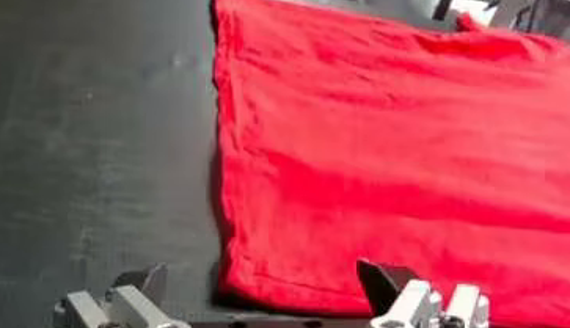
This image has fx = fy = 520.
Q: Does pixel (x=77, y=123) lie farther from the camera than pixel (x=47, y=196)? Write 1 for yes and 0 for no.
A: 1
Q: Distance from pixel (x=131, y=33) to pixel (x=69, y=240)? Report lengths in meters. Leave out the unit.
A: 0.226
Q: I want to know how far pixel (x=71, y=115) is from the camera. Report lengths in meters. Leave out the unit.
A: 0.304
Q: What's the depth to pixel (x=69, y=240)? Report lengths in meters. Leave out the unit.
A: 0.233
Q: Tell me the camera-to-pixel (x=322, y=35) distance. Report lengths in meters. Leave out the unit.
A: 0.497
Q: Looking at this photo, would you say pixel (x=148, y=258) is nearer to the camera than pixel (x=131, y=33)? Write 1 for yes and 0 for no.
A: 1
